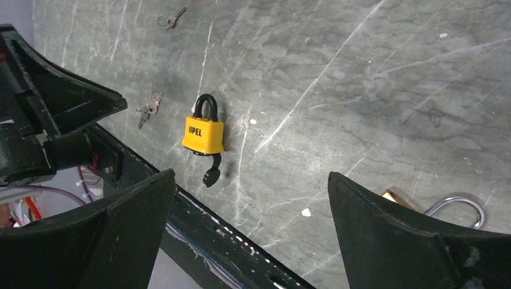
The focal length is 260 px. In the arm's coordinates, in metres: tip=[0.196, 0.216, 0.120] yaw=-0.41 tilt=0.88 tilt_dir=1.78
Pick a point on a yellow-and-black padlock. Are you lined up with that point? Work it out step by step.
Yellow-and-black padlock: at (203, 138)
Spot straight below the gripper: (323, 145)
Error right in the image ≈ -0.123 m
Error up in the image ≈ -0.001 m
Image right, in the arm's axes = (cos(yaw), sin(yaw)) = (cos(-0.41), sin(-0.41)) = (0.917, -0.399)
Image up, in the arm's axes = (-sin(yaw), cos(yaw)) = (0.399, 0.917)
Move = error right · image right + error up · image up = -0.123 · (0.917, -0.399) + (-0.001) · (0.399, 0.917) = (-0.113, 0.048) m
New position = tip + move = (0.196, 0.216) + (-0.113, 0.048) = (0.083, 0.264) m
Distance to move = √((-0.113)² + 0.048²) = 0.123 m
Lined up (within 0.02 m)? 0.123 ≥ 0.02, so no
